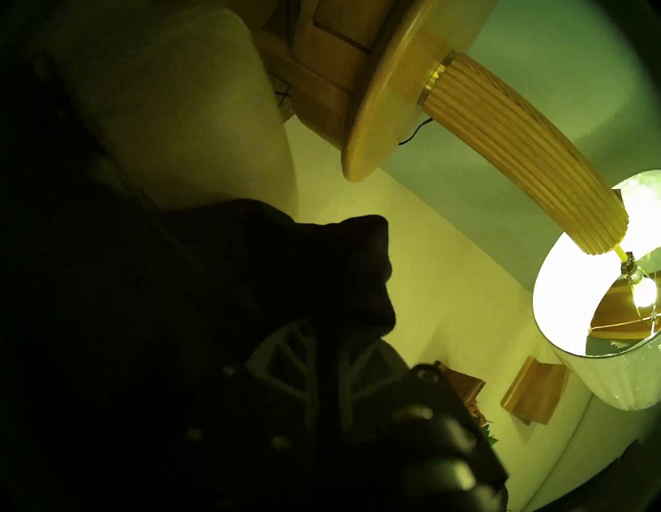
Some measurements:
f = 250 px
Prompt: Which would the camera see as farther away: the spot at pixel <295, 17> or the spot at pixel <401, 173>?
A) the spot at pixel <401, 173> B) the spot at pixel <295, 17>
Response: A

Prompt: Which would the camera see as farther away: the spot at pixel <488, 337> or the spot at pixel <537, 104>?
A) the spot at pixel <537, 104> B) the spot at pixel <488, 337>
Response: B

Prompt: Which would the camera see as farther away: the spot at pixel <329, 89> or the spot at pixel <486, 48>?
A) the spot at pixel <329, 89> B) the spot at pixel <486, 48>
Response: B

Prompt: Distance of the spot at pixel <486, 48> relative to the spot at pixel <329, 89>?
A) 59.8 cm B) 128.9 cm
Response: A

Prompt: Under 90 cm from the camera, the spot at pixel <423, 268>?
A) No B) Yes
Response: A

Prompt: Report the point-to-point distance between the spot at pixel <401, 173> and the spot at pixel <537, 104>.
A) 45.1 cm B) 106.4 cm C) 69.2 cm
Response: C

